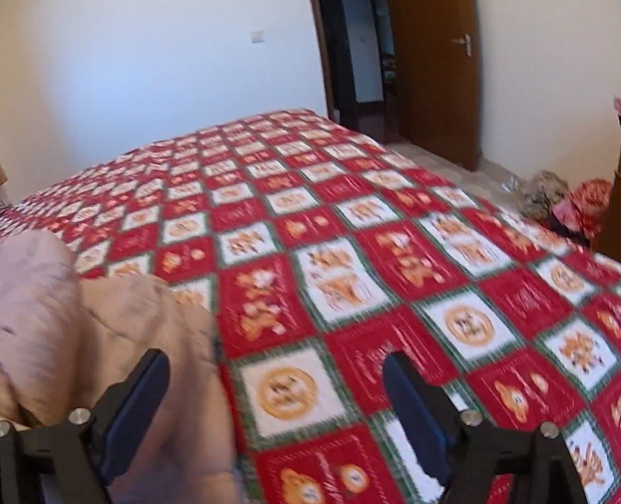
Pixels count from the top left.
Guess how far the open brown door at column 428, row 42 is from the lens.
185.9 cm
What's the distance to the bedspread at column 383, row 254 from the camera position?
39.1 cm
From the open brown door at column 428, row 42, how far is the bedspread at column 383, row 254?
234.4 cm
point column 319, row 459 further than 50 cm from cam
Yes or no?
No
